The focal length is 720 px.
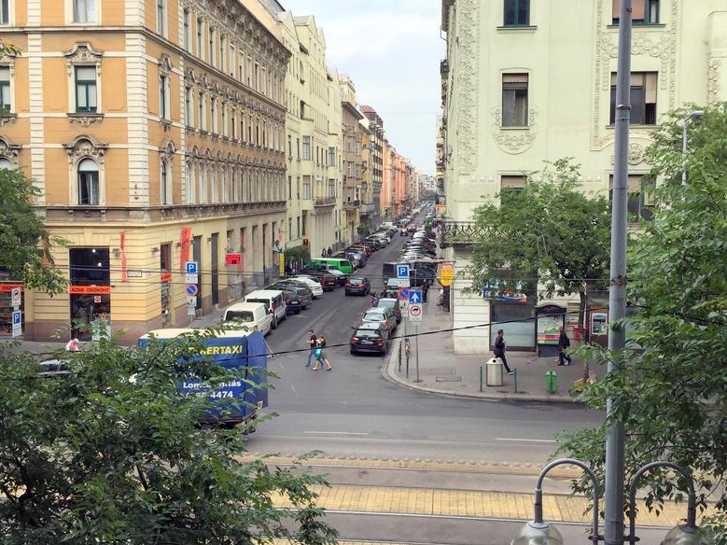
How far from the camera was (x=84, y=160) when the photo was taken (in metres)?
31.1

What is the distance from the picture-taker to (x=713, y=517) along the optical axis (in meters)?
6.67

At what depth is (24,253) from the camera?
51.2ft

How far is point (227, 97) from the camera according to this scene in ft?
141

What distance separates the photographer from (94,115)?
30490mm

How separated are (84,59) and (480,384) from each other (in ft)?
69.5

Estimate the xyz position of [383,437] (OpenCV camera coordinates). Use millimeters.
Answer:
(518, 4293, 18907)

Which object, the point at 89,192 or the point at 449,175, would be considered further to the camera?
the point at 449,175

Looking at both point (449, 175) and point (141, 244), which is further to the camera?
point (449, 175)

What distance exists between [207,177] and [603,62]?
2187cm

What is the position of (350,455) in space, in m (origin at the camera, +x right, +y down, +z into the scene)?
(-0.31, 4.37, 17.30)

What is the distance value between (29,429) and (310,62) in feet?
220

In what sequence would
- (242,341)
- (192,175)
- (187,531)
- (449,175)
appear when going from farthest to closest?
(449,175) > (192,175) > (242,341) > (187,531)

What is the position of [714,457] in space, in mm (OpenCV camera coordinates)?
(3323, 1752, 6776)

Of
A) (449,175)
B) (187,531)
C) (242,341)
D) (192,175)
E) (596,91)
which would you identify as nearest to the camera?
(187,531)

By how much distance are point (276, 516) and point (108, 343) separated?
2.60 meters

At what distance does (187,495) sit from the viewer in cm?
650

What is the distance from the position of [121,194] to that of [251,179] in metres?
18.7

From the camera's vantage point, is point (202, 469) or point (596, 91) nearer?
point (202, 469)

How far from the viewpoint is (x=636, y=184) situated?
27.2 m

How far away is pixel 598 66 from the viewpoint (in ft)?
90.3

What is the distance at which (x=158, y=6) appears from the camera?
3245 centimetres

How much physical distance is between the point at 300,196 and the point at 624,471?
59538mm
